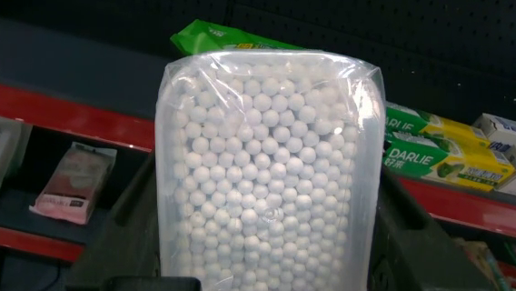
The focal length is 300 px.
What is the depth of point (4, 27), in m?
0.42
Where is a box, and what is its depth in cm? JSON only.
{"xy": [451, 161], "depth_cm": 37.1}
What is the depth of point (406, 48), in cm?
57.1
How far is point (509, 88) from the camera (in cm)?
60.0
